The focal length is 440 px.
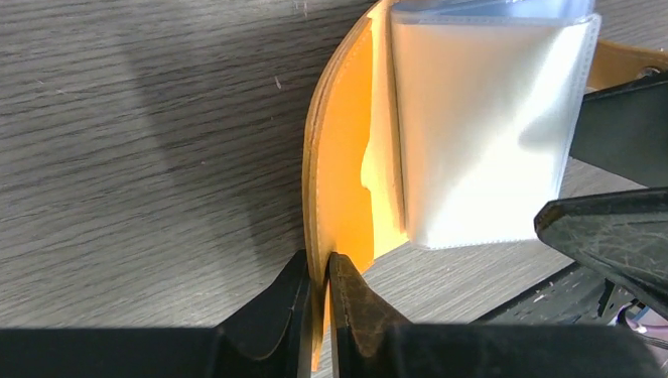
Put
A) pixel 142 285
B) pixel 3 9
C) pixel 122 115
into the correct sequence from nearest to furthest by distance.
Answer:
pixel 3 9, pixel 122 115, pixel 142 285

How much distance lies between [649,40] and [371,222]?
0.191m

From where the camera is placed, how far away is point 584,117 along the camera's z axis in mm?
159

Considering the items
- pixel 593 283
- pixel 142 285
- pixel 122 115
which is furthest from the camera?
pixel 593 283

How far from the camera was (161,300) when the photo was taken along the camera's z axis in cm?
14.4

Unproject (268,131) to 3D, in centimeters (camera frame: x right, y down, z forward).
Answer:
(-2.1, -1.8, 13.8)

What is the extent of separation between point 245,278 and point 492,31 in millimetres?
115

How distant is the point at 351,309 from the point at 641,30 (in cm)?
23.2

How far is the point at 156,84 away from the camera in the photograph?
115 millimetres

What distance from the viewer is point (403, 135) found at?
0.509 ft

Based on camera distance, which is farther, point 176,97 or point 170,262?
point 170,262

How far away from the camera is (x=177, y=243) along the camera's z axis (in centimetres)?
13.8

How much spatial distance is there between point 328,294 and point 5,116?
92 millimetres

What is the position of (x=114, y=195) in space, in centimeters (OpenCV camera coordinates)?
(-6.2, 0.2, 12.1)

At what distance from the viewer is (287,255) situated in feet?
0.543

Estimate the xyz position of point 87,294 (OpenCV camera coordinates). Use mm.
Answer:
(-75, 32, 129)

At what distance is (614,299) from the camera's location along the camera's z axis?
0.368m

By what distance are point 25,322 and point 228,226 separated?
0.064 metres

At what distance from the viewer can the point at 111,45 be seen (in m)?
0.106

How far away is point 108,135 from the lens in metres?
0.114

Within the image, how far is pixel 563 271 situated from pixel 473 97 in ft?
0.763

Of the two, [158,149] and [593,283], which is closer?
[158,149]
